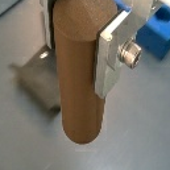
(1) Please report the distance between the lens and the board at <165, 31>. [mm]
Solution: It's about 449 mm away.
(2) please estimate depth for the spot at <69, 50>
[mm]
Solution: About 117 mm from the camera.
(3) What's the range from the camera to the spot at <153, 88> (mm)?
Solution: Its depth is about 441 mm.
(4) Depth reading at the spot at <119, 160> (mm)?
Solution: It's roughly 366 mm from the lens.
(5) Any idea how far the board at <165, 31> is from the spot at <99, 148> (mm)?
Solution: Around 235 mm, point to point.
(6) Distance of the spot at <99, 148> from the lens (mm)?
Solution: Around 375 mm.
